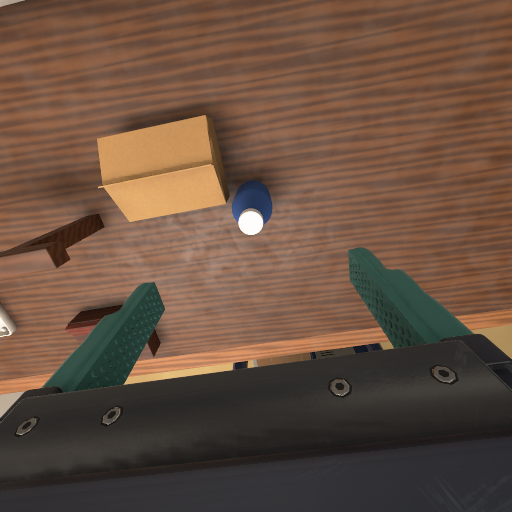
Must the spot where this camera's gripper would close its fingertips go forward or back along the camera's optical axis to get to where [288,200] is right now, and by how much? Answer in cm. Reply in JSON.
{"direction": "forward", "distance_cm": 37.0}

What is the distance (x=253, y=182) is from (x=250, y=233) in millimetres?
153

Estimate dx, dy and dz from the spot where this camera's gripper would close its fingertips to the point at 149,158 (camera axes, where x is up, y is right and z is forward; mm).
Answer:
(165, -162, 253)

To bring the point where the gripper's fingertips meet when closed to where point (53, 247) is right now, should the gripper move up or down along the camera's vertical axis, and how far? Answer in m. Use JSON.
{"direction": "up", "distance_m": 0.026}

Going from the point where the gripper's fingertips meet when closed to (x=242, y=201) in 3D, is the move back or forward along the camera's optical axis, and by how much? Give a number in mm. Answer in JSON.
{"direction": "forward", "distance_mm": 246}

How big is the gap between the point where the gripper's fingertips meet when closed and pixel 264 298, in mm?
471

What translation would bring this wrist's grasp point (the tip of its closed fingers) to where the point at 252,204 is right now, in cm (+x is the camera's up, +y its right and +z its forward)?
(9.0, -0.3, 23.3)

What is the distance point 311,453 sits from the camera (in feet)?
0.145

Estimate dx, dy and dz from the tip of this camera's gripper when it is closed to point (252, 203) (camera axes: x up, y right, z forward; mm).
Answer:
(92, -3, 235)

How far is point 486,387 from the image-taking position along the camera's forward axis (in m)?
0.049

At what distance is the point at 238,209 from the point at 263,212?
39 mm

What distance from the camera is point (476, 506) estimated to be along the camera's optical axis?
1.35 inches

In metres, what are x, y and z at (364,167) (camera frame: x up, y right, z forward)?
(0.168, 0.206, 0.496)

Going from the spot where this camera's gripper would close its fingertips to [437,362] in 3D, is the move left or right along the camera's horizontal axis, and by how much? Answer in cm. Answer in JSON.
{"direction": "right", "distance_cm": 4.1}

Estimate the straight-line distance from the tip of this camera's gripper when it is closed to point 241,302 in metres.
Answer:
0.478

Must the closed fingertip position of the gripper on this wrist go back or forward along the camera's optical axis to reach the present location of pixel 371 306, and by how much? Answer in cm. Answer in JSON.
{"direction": "back", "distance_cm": 3.4}

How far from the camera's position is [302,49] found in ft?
1.392

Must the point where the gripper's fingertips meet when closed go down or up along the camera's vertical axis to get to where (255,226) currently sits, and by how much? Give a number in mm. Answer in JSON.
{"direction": "up", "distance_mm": 55}

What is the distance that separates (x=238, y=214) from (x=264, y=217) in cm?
4.0

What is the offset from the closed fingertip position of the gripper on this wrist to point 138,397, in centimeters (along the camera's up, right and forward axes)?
(-1.9, -2.5, -9.0)
